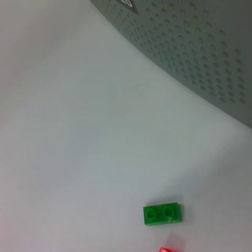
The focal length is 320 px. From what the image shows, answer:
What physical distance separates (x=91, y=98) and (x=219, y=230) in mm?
194

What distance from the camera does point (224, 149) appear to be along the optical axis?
0.936 ft

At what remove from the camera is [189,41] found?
22.2 centimetres

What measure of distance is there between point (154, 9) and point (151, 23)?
0.026 meters

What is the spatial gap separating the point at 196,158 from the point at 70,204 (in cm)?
13.5

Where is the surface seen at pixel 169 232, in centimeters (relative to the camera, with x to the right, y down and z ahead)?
(3.8, 9.2, 27.7)

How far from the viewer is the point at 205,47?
21.1cm

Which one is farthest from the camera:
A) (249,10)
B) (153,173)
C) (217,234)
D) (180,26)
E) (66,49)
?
(66,49)

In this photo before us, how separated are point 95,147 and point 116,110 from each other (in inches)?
1.78

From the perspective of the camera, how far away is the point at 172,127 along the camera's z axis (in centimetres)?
31.2

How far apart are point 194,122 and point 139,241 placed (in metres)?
0.120

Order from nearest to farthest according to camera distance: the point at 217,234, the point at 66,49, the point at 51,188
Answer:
the point at 217,234 → the point at 51,188 → the point at 66,49

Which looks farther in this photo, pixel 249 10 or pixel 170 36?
pixel 170 36

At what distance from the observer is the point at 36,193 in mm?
344

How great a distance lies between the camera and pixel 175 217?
0.270 metres

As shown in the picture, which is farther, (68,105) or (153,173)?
(68,105)

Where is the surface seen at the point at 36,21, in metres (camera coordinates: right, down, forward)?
(-0.127, -0.147, 0.452)

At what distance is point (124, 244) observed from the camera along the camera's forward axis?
0.943 feet

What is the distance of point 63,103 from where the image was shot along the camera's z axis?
37.7 centimetres

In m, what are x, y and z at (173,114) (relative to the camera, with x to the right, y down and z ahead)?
(0.047, -0.011, 0.317)

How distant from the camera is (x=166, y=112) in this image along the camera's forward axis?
321mm

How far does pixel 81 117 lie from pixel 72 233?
124 millimetres

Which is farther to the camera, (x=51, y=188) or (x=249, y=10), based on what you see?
(x=51, y=188)
